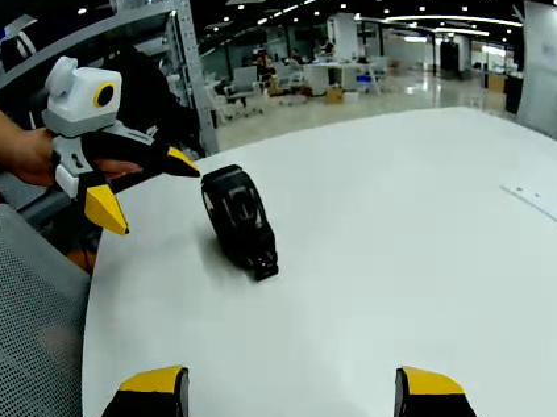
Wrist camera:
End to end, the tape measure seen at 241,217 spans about 12.3 cm.
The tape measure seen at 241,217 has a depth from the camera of 26.3 cm.
